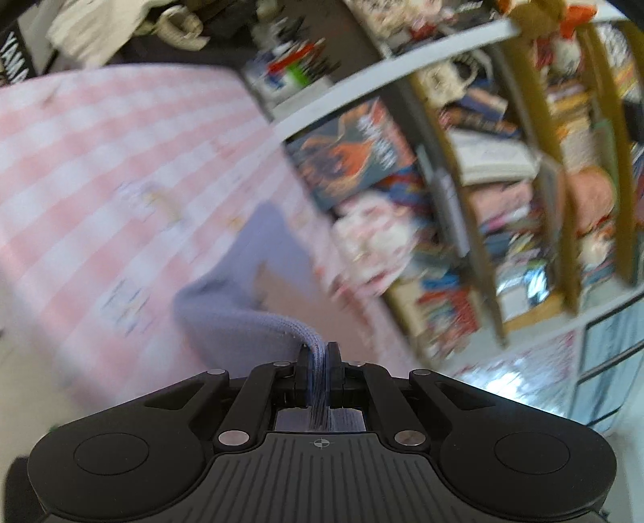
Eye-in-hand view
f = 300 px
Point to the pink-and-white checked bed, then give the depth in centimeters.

101,169, 19.4 centimeters

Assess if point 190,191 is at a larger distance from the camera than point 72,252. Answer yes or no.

Yes

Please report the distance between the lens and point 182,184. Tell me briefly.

The range from the camera to point 182,184 is 28.7 centimeters.

